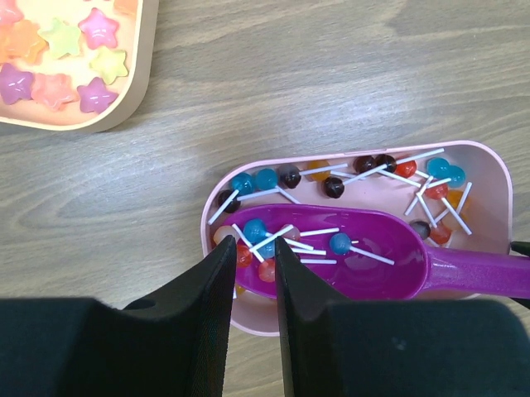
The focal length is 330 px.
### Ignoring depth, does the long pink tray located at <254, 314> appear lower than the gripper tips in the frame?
Yes

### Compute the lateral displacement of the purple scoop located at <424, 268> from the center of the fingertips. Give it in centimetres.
Right by 9.1 centimetres

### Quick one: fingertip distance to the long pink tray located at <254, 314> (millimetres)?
74 millimetres

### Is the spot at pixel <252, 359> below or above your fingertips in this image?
Below

